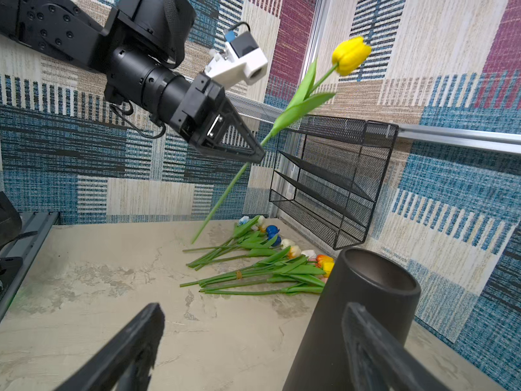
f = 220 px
How far ahead along the tool axis is the tall black vase from the TCP? Give it in centimeters.
Answer: 7.3 cm
Identify whether the tall black vase is left or right of the gripper in the image.
Answer: right
